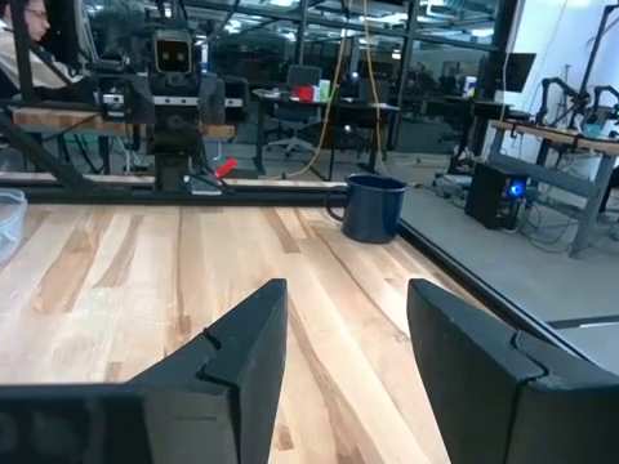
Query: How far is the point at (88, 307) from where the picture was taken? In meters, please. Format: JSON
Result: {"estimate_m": 0.419}
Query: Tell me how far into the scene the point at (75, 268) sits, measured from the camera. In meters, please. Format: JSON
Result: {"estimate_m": 0.488}
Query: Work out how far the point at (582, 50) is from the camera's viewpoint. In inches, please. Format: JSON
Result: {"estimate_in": 141.0}
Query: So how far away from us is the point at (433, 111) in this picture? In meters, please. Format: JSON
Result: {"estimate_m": 4.653}
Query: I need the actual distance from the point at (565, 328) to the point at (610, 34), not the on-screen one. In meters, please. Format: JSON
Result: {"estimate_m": 2.779}
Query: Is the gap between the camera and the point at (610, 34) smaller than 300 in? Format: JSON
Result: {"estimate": true}
